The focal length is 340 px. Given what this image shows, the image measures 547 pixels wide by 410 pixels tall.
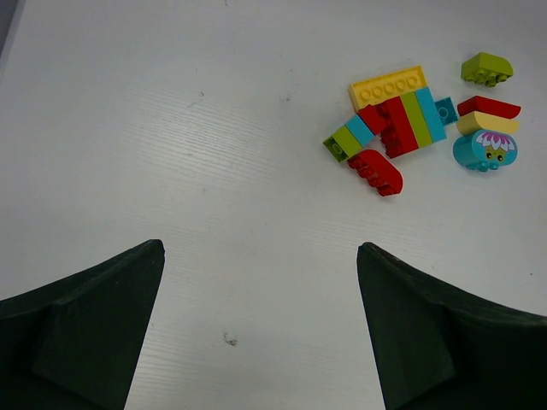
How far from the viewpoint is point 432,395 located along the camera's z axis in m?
0.08

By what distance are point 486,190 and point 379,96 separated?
0.606 feet

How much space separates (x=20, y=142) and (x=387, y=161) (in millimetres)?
377

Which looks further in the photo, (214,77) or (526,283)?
(526,283)

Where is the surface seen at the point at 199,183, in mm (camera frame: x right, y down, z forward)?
(-75, -29, 356)

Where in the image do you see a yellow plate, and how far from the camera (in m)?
[389,85], 0.388 m

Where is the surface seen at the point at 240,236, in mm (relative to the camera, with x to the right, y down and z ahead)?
(-31, 27, 359)

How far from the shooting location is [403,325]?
0.315 feet

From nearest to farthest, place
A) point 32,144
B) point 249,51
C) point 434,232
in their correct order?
1. point 32,144
2. point 249,51
3. point 434,232

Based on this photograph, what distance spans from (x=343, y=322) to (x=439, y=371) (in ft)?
1.02

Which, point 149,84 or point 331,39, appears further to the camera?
point 331,39

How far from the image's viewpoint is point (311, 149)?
38.0cm

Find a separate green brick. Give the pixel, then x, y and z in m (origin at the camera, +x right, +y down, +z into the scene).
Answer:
[487,69], at (0.259, -0.168, 0.392)

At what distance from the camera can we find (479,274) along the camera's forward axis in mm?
406

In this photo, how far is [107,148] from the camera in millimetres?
342

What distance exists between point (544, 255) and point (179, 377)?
1.535 feet

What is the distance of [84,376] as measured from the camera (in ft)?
0.29

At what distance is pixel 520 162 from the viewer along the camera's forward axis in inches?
16.81

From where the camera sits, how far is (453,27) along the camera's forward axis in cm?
42.3
